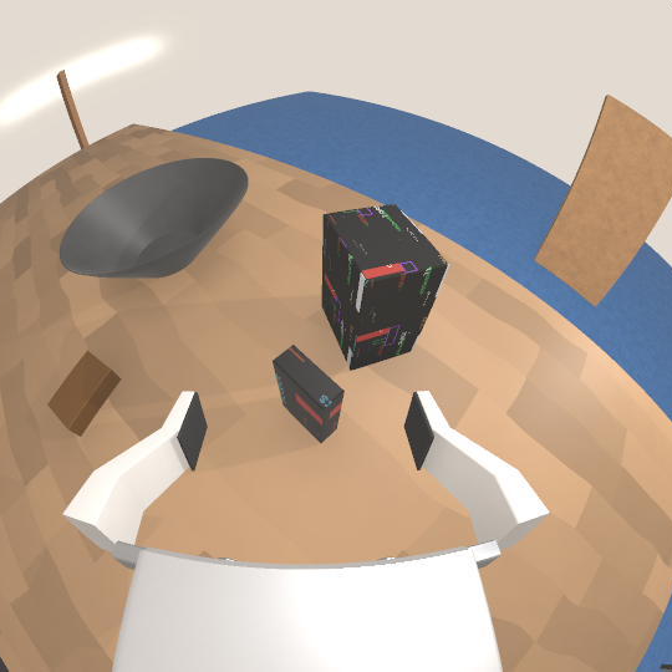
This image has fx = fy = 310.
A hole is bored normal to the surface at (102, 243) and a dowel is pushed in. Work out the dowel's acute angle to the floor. About 43°.
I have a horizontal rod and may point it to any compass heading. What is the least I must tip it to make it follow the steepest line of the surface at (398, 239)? About 0°.
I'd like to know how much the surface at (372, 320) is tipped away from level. About 90°.
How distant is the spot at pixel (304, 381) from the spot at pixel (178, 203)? About 27.5 cm.
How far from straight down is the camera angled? About 35°.
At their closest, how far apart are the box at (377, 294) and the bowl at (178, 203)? About 7.8 cm.
